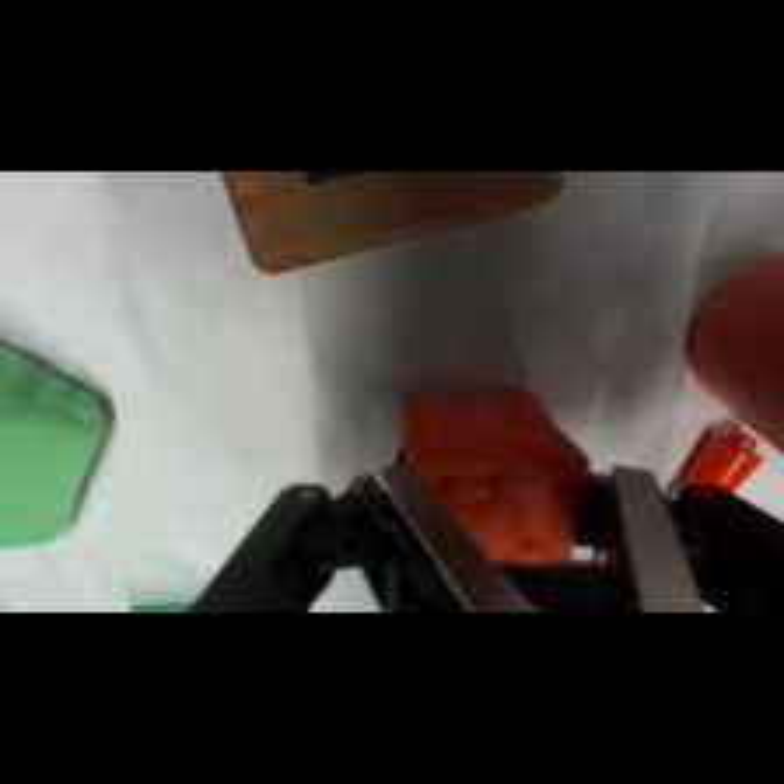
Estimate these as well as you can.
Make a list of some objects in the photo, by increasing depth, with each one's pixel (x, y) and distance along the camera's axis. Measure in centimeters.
wooden board: [288, 222]; 11.5 cm
orange cup: [736, 348]; 13.7 cm
green object: [50, 428]; 15.5 cm
red plastic clip: [719, 460]; 17.0 cm

